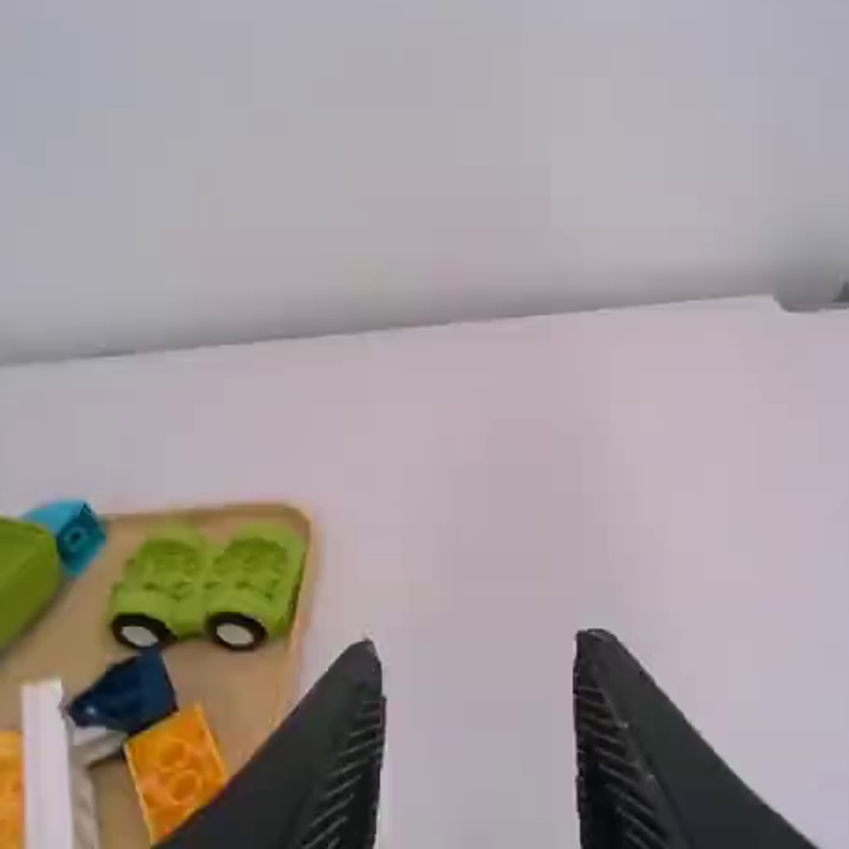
How far forward must the end effector still travel before its fingertips come level with the dark blue block located at column 130, row 694? I need it in millimetres.

150 millimetres

What's the planar correction from the current tool axis to the white block located at column 56, row 757? I need it in millimetres.

Left by 161 millimetres, down by 166 millimetres

Would the gripper still be short of the green wheeled block located at column 212, row 588 after advancing 93 millimetres in the direction it points? Write 1 for yes and 0 for no.

1

What left/right and up/down correction puts the dark blue block located at column 130, row 694 dead ahead of the jaws? I need it in millimetres.

Left by 147 millimetres, down by 168 millimetres

How far must I translate sideways so my jaws align with the green wheeled block located at column 212, row 588? I need it in millimetres.

Left by 131 millimetres

What distance along the pointing axis separates the jaws from the white block located at column 56, row 757? I need it in millimetres.

117 millimetres

